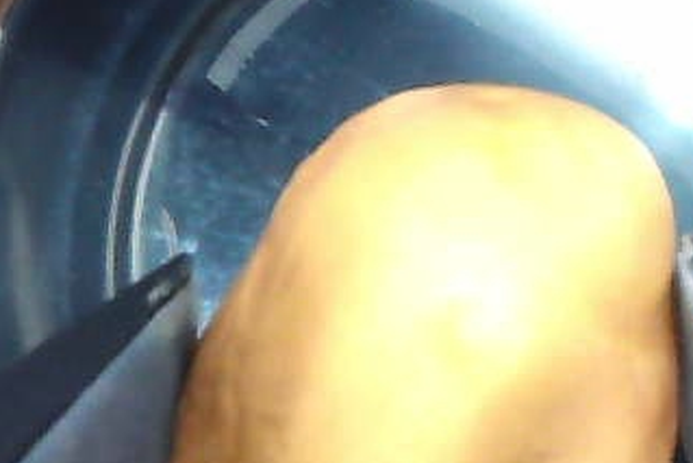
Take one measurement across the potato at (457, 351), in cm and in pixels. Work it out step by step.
Physical span ≈ 5.8 cm
Endpoints: (198, 351), (674, 351)
Span in the image = 674 - 198 = 476 px
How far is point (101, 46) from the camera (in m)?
0.17
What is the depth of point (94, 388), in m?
0.10
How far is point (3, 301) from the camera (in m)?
0.15
